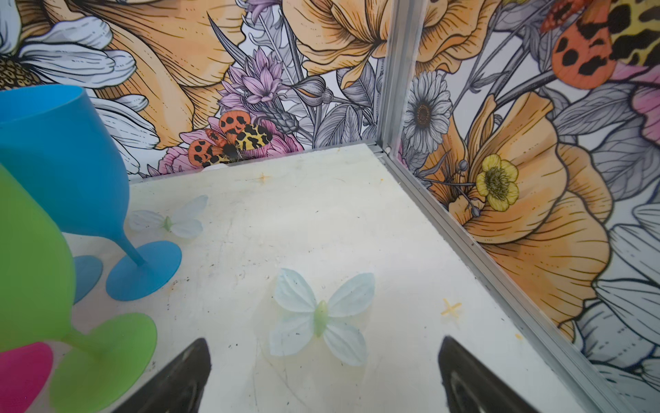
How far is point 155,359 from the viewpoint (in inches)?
7.72

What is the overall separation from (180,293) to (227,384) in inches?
4.11

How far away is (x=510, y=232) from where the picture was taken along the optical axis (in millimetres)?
280

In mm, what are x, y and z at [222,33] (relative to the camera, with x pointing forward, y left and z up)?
(327, 143, 245)

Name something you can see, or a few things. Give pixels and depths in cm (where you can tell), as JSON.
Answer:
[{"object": "green glass", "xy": [28, 267]}, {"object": "blue glass", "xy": [61, 154]}, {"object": "printed butterfly", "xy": [320, 319], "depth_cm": 21.6}]

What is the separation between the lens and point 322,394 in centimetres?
17.6

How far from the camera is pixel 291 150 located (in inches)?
18.41

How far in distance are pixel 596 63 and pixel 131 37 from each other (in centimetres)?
49.7

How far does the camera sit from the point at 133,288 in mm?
242

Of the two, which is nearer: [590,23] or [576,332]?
[590,23]

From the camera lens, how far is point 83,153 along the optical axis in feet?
0.521

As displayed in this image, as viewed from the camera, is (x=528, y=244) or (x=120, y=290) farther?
(x=528, y=244)

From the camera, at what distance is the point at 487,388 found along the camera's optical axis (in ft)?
0.217

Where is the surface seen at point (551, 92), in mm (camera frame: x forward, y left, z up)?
(217, -214, 111)

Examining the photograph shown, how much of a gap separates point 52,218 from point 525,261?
0.443 metres

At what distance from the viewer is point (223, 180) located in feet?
1.234

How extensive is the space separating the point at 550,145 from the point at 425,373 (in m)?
0.234

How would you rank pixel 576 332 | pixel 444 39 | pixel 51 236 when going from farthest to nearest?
1. pixel 444 39
2. pixel 576 332
3. pixel 51 236
